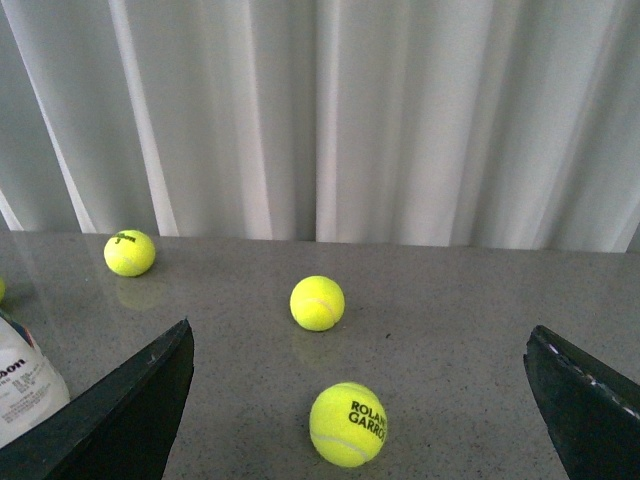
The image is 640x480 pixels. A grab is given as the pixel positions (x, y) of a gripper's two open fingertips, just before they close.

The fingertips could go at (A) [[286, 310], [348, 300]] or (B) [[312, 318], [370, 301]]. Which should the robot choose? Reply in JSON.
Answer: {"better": "A", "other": "finger_hits_object"}

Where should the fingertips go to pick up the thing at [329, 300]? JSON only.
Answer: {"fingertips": [[288, 314], [347, 297]]}

